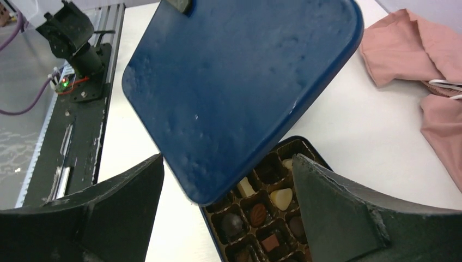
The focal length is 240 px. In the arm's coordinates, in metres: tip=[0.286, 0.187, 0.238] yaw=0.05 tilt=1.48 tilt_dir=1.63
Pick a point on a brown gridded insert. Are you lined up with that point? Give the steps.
Brown gridded insert: pixel (241, 248)
Spot straight below the gripper: (229, 173)
Offset right in the picture ≈ 0.004 m
Offset up in the picture ≈ -0.026 m
Picture right, in the arm's axes = (cos(yaw), sin(yaw)) = (cos(0.05), sin(0.05)) = (0.999, 0.050)
Picture up, in the arm's axes = (-sin(yaw), cos(yaw)) = (-0.050, 0.999)
Move = offset right * picture right + offset up * picture up = 0.004 * (0.999, 0.050) + (-0.026) * (-0.050, 0.999) = (0.005, -0.026) m
New position = tip + move = (0.286, 0.187) + (0.005, -0.026) = (0.291, 0.161) m
Distance to move = sqrt(0.005^2 + (-0.026)^2) = 0.026 m
Lined up (within 0.02 m)? 0.026 >= 0.02, so no
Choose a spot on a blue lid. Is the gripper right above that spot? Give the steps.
Blue lid: pixel (235, 64)
Spot straight below the gripper: (229, 173)
Offset right in the picture ≈ 0.006 m
Offset up in the picture ≈ 0.068 m
Picture right, in the arm's axes = (cos(yaw), sin(yaw)) = (cos(0.05), sin(0.05)) = (0.999, 0.050)
Picture up, in the arm's axes = (-sin(yaw), cos(yaw)) = (-0.050, 0.999)
Move = offset right * picture right + offset up * picture up = 0.006 * (0.999, 0.050) + 0.068 * (-0.050, 0.999) = (0.003, 0.068) m
New position = tip + move = (0.286, 0.187) + (0.003, 0.068) = (0.289, 0.255) m
Distance to move = sqrt(0.003^2 + 0.068^2) = 0.068 m
Lined up (within 0.02 m)? 0.068 >= 0.02, so no
